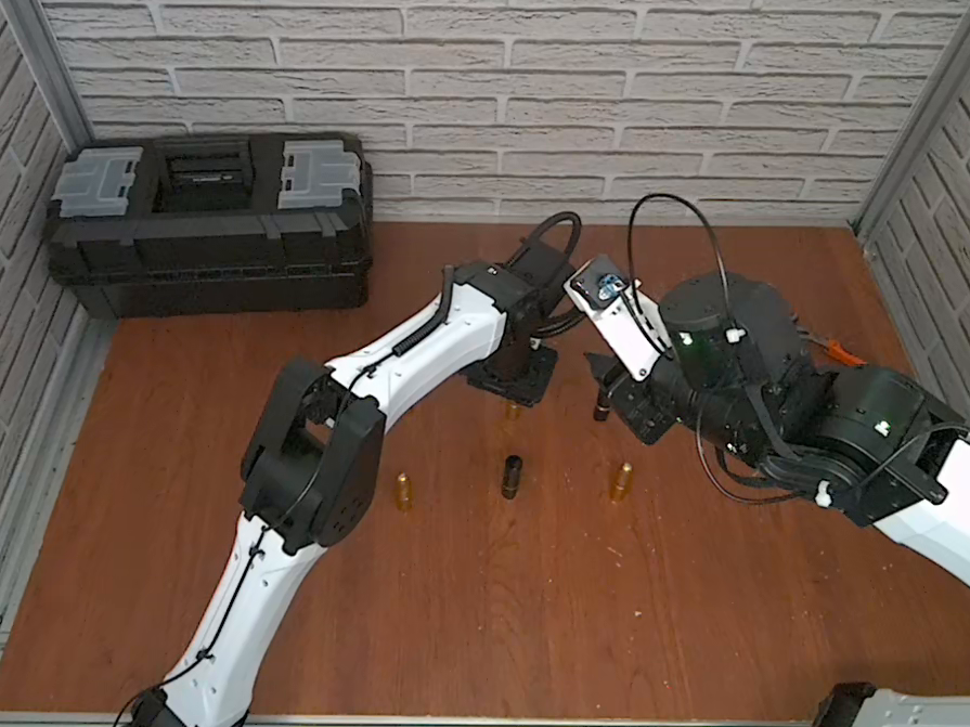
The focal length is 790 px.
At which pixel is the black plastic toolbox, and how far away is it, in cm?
(220, 221), 98.2 cm
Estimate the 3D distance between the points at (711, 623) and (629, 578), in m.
0.10
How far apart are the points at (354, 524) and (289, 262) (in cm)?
46.8
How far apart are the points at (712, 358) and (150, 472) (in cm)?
74.4
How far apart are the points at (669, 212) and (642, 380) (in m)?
0.74
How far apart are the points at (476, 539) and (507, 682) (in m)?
0.16
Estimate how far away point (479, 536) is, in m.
0.91
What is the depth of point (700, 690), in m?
0.81
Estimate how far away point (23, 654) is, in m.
0.83
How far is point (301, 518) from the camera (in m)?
0.59
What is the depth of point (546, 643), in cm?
84.1
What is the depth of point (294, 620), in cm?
85.1
